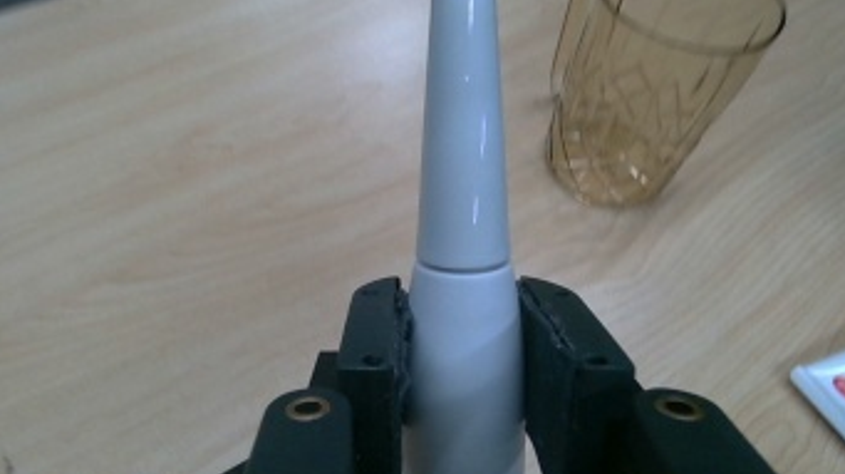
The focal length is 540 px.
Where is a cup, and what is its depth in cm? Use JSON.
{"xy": [657, 58], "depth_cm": 21.1}
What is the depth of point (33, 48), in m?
0.33
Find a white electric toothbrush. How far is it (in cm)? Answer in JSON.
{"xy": [464, 428], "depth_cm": 8.9}
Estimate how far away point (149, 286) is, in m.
0.25
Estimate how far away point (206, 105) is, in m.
0.31
